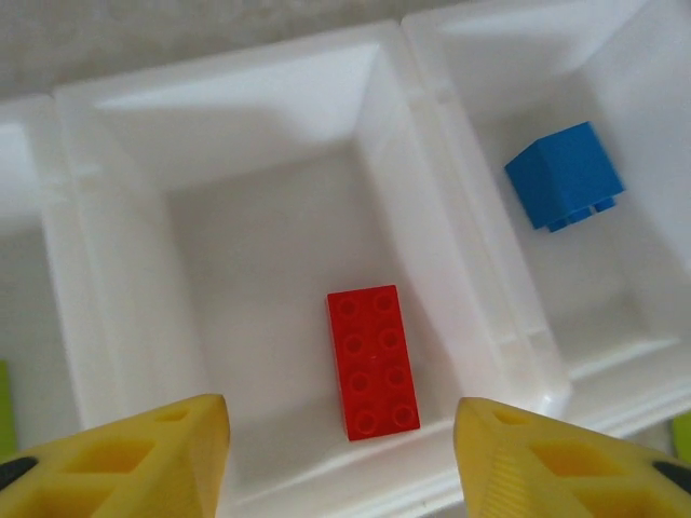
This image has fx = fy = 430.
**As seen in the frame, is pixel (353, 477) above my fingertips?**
No.

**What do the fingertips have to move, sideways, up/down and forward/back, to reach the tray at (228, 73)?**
0.039 metres to the left, 0.067 metres up, 0.087 metres forward.

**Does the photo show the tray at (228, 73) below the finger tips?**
No.

